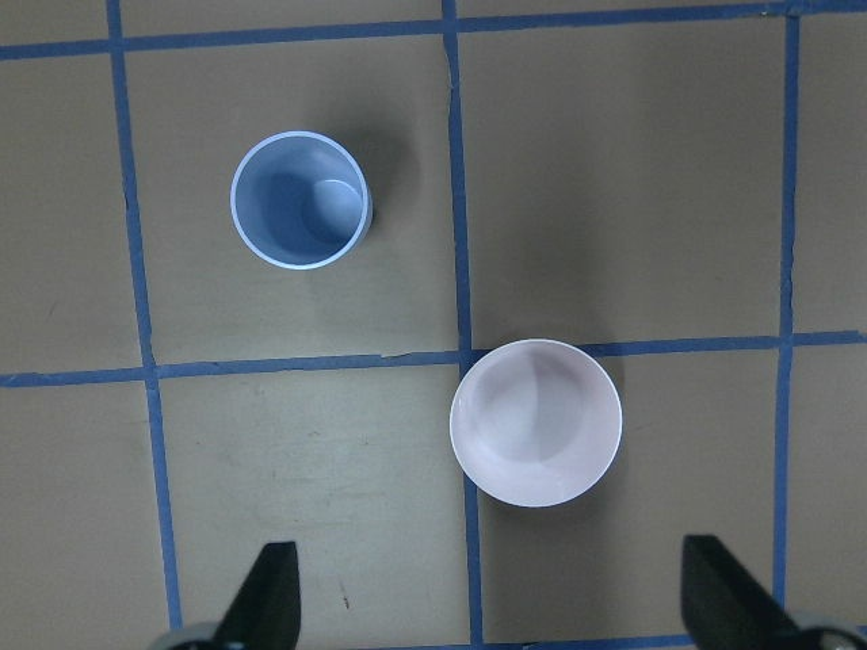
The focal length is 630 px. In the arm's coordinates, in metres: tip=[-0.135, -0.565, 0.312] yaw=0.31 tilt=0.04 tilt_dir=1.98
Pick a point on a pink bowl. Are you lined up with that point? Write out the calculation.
Pink bowl: pixel (537, 423)
Going straight down, the gripper lands at: (459, 379)
Error right in the picture ≈ 0.059 m
Error up in the picture ≈ -0.040 m
Picture right, in the arm's axes = (cos(yaw), sin(yaw)) = (cos(0.31), sin(0.31)) = (0.952, 0.305)
Picture up, in the arm's axes = (-sin(yaw), cos(yaw)) = (-0.305, 0.952)
Move = error right * picture right + error up * picture up = 0.059 * (0.952, 0.305) + (-0.040) * (-0.305, 0.952) = (0.068, -0.020) m
Goal = tip + move = (-0.135, -0.565) + (0.068, -0.020) = (-0.067, -0.585) m
Distance to move = sqrt(0.068^2 + (-0.020)^2) = 0.071 m
Lined up (within 0.02 m)? 0.071 >= 0.02, so no
